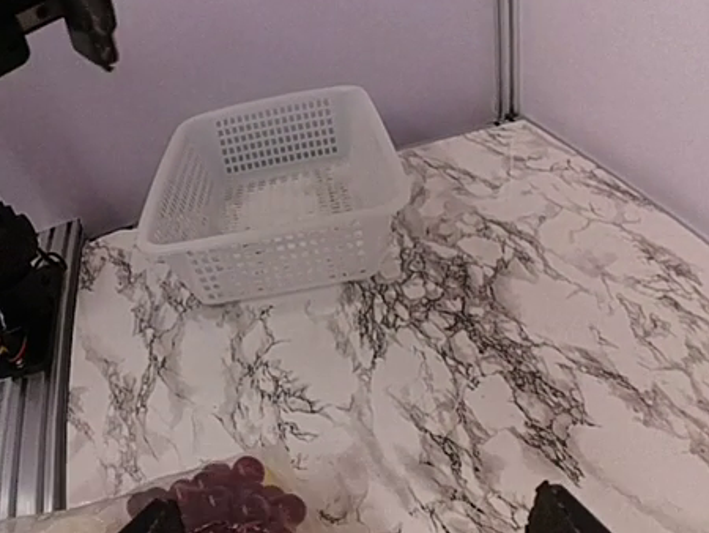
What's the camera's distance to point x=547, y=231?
about 0.595 m
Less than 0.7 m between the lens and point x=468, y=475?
yes
